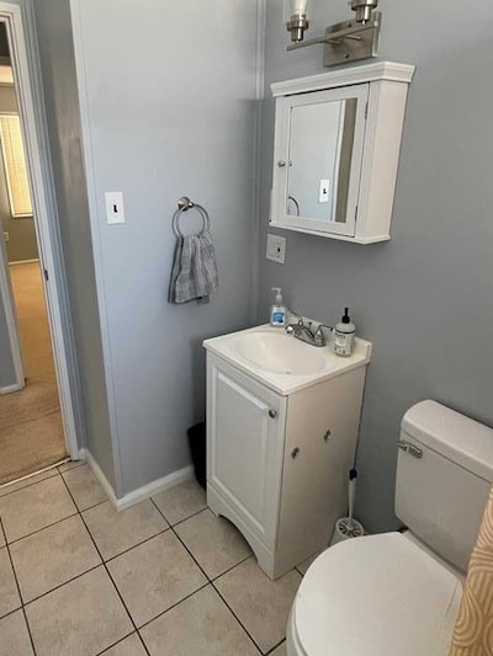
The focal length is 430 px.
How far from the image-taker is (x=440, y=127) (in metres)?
1.24

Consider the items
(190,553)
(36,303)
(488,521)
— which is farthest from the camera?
(36,303)

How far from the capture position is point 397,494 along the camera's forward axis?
4.61ft

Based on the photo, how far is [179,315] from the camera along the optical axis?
6.05 ft

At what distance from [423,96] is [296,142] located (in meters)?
0.43

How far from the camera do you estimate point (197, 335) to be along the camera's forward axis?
194cm

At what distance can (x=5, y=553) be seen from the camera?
1703 mm

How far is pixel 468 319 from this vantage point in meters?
1.31

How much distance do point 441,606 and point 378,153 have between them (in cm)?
123

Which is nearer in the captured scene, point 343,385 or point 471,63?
point 471,63

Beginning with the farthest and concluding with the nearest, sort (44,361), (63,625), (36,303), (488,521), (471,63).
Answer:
1. (36,303)
2. (44,361)
3. (63,625)
4. (471,63)
5. (488,521)

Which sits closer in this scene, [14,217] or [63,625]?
[63,625]

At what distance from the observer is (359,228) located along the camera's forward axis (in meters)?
1.38

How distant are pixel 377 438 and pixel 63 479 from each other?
1487 mm

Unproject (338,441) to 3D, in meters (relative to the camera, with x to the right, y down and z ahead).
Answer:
(0.33, 0.41, 1.66)

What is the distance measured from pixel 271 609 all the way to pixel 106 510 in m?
0.81

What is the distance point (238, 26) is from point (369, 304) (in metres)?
1.19

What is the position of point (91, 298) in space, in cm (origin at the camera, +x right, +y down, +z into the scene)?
(-62, -12, 164)

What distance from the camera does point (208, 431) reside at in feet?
5.97

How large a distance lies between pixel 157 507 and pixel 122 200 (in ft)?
4.46

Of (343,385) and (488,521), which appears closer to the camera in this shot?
(488,521)

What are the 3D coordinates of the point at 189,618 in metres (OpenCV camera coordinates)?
(-0.21, 0.98, 1.53)

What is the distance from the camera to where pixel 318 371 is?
5.01 feet
